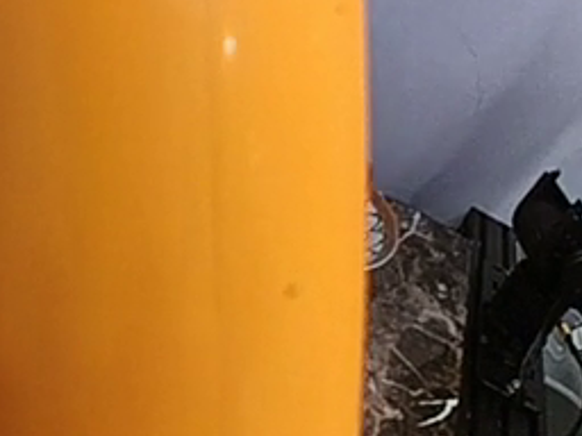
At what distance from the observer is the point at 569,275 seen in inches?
24.02

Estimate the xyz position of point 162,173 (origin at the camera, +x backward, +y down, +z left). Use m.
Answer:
(-0.049, -0.003, 0.008)

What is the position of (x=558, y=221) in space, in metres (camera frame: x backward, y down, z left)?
(-0.608, 0.000, -0.216)

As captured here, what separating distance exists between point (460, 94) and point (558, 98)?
108 mm

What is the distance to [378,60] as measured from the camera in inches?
33.08

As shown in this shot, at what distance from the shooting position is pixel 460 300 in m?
0.72

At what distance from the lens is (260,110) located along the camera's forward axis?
0.05m

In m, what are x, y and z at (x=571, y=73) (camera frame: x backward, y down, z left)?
(-0.797, -0.155, -0.303)

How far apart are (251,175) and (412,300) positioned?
0.65m

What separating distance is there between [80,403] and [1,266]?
0.01 m

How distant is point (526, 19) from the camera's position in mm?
783

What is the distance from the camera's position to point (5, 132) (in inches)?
1.85

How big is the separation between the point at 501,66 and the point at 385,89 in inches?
5.15

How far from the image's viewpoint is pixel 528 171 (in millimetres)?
857

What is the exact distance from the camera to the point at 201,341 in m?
0.05

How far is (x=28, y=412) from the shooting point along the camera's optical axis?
0.168 ft

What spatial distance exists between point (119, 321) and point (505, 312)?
0.65m
